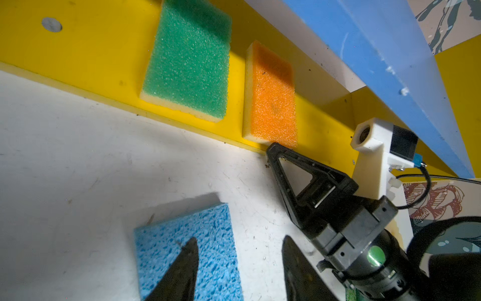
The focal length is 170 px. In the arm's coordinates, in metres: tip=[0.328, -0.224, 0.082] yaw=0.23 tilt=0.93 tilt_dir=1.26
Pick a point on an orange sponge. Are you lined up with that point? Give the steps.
Orange sponge: pixel (272, 96)
Where the gripper would land if lowered vertically: (198, 231)
Offset right in the image ≈ 0.073 m
Offset up in the image ≈ 0.132 m
Image right, in the arm's axes = (cos(yaw), sin(yaw)) = (cos(0.23), sin(0.23)) = (0.974, 0.228)
Image up, in the arm's axes = (-sin(yaw), cos(yaw)) = (-0.228, 0.974)
Move = offset right · image right + offset up · image up = 0.073 · (0.974, 0.228) + 0.132 · (-0.228, 0.974) = (0.041, 0.145) m
Target = tip + move = (0.328, -0.224) + (0.041, 0.145) = (0.369, -0.079) m
Distance to move = √(0.041² + 0.145²) = 0.151 m
Lined up (within 0.02 m)? 0.151 ≥ 0.02, so no
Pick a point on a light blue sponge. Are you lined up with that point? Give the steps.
Light blue sponge: pixel (216, 250)
Where the gripper would land if lowered vertically: (198, 231)
Offset right in the image ≈ 0.017 m
Offset up in the image ≈ -0.016 m
Image right, in the arm's axes = (cos(yaw), sin(yaw)) = (cos(0.23), sin(0.23)) = (0.974, 0.228)
Image up, in the arm's axes = (-sin(yaw), cos(yaw)) = (-0.228, 0.974)
Move = offset right · image right + offset up · image up = 0.017 · (0.974, 0.228) + (-0.016) · (-0.228, 0.974) = (0.020, -0.012) m
Target = tip + move = (0.328, -0.224) + (0.020, -0.012) = (0.348, -0.236) m
Distance to move = √(0.020² + (-0.012)²) = 0.023 m
Lined up (within 0.02 m)? 0.023 ≥ 0.02, so no
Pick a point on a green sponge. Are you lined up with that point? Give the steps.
Green sponge: pixel (190, 59)
Where the gripper would land if lowered vertically: (198, 231)
Offset right in the image ≈ -0.024 m
Offset up in the image ≈ 0.133 m
Image right, in the arm's axes = (cos(yaw), sin(yaw)) = (cos(0.23), sin(0.23)) = (0.974, 0.228)
Image up, in the arm's axes = (-sin(yaw), cos(yaw)) = (-0.228, 0.974)
Move = offset right · image right + offset up · image up = -0.024 · (0.974, 0.228) + 0.133 · (-0.228, 0.974) = (-0.054, 0.124) m
Target = tip + move = (0.328, -0.224) + (-0.054, 0.124) = (0.274, -0.100) m
Distance to move = √((-0.054)² + 0.124²) = 0.135 m
Lined up (within 0.02 m)? 0.135 ≥ 0.02, so no
